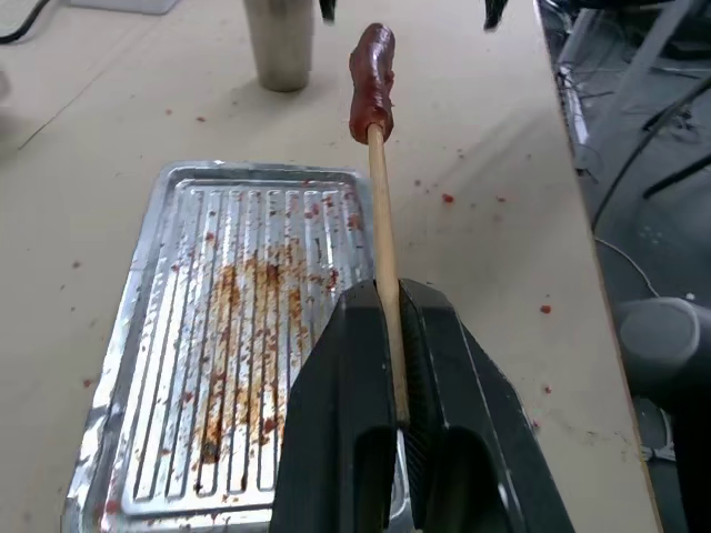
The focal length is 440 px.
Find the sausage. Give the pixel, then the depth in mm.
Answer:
(371, 81), 153 mm

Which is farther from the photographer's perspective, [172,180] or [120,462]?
[172,180]

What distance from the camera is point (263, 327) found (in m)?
0.23

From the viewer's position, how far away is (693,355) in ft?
1.15

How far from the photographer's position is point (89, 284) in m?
0.25

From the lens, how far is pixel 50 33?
0.45m

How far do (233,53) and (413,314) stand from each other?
442 mm

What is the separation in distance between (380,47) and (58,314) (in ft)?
0.71

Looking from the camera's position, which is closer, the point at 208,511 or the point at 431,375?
the point at 431,375

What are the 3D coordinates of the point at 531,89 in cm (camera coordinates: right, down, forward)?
(16.7, -16.8, 40.3)

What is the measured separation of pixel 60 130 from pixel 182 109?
95mm

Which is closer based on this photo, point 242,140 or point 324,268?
point 324,268

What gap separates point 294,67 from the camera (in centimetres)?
36.8

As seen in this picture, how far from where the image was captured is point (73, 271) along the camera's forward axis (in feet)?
0.84

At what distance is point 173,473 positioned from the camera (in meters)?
0.18

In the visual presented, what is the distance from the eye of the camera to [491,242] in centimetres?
27.6

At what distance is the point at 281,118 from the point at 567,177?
22.8 cm

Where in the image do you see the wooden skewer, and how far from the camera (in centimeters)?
[384,255], 10.5 centimeters

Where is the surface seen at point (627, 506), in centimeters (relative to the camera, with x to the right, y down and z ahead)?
(11.5, 10.0, 18.1)

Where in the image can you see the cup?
[279,43]
